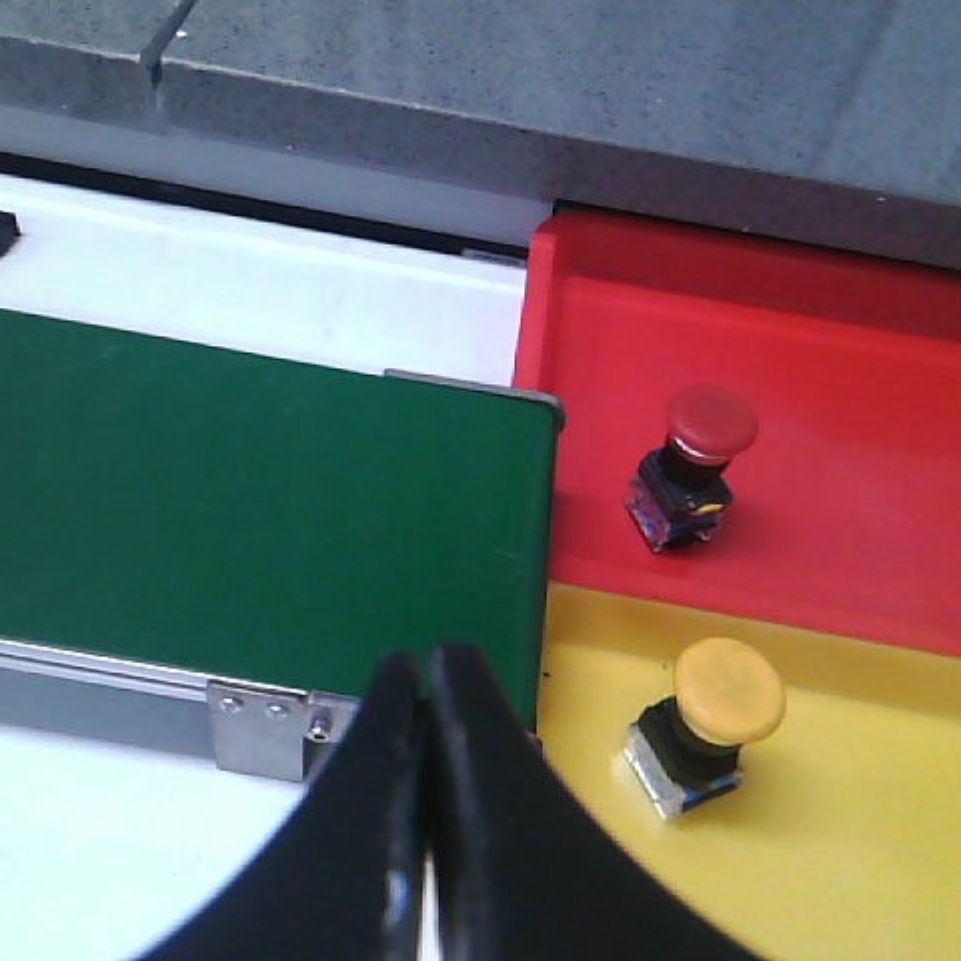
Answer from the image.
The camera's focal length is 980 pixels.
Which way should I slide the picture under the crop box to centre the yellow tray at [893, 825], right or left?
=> Left.
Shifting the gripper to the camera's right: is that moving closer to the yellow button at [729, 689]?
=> Yes.
